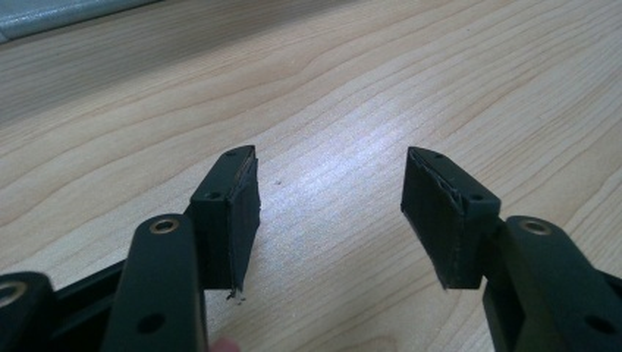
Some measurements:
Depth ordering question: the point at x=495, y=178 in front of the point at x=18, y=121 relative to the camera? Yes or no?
no
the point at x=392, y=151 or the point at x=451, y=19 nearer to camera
Between the point at x=392, y=151 and the point at x=451, y=19, the one that comes first in depth is the point at x=392, y=151.
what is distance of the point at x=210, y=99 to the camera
Seen from the camera, the point at x=210, y=99 lies at a depth of 14.9 cm.
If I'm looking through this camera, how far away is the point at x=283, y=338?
From the lens, the point at x=283, y=338 is about 11.2 cm away.
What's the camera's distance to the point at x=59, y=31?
From the lens, the point at x=59, y=31 is about 15.2 cm away.
